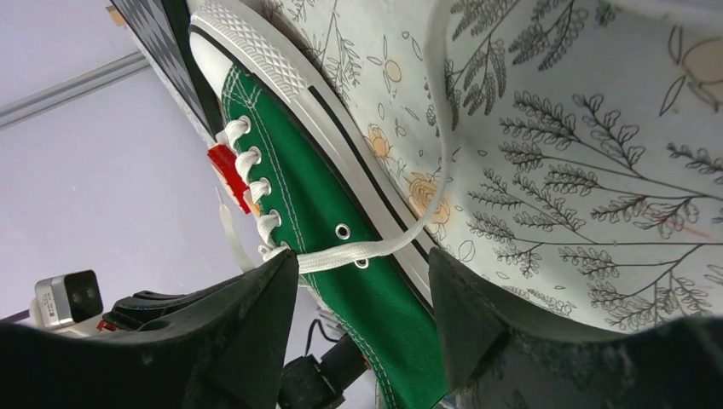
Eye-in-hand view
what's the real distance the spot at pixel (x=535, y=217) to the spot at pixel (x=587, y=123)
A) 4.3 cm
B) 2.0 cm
A)
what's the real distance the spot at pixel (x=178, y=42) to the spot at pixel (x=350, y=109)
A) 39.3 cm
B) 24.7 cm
B)
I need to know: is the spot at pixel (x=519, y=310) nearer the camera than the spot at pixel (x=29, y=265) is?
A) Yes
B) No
A)
